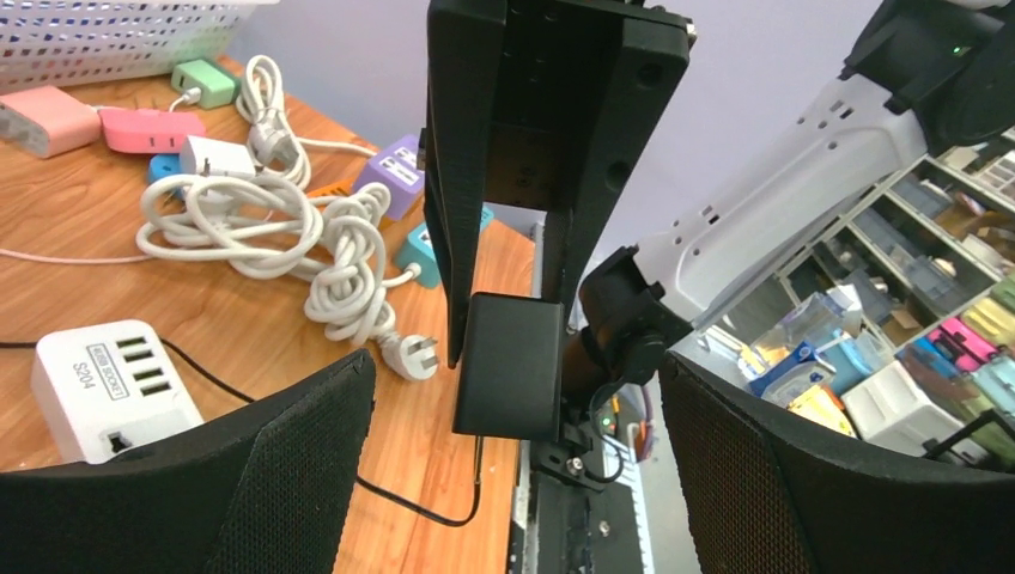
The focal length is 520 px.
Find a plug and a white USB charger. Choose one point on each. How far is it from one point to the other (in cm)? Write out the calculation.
Plug: pixel (509, 365), depth: about 15.6 cm
White USB charger: pixel (108, 389), depth: about 24.6 cm
Offset in the image plane: about 19.6 cm
Depth offset = 24.6 - 15.6 = 9.0 cm
Straight-line distance = sqrt(offset in the image plane^2 + depth offset^2) = sqrt(19.6^2 + 9.0^2) = 21.6 cm
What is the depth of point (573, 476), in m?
0.416
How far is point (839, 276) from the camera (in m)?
4.317
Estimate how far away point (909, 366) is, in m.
3.379
